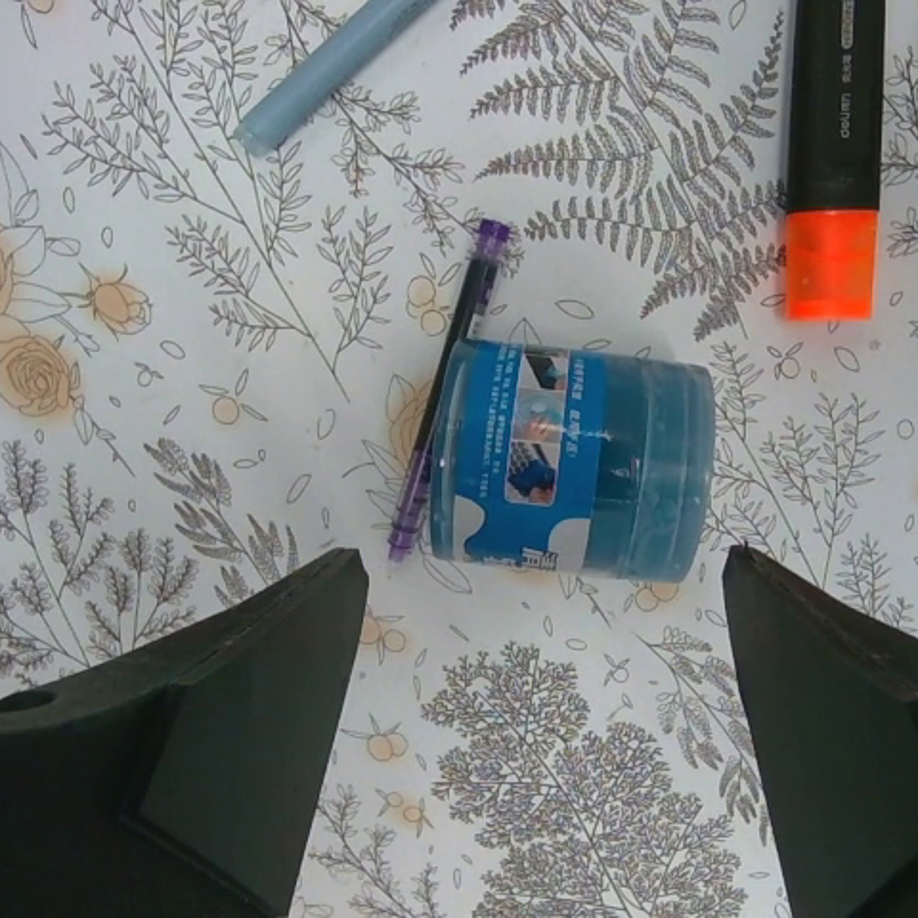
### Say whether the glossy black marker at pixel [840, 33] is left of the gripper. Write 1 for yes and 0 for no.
0

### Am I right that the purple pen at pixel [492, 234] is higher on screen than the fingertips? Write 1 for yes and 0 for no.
1.

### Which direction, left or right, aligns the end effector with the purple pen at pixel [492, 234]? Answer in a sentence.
From the hand's current position, the purple pen at pixel [492, 234] is to the left.

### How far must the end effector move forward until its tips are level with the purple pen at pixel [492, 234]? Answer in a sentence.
Only counting the approach direction, the purple pen at pixel [492, 234] is forward of the fingertip plane by 12.1 centimetres.

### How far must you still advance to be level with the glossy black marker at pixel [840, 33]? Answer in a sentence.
The gripper's remaining advance to be level with the glossy black marker at pixel [840, 33] is 15.0 centimetres.

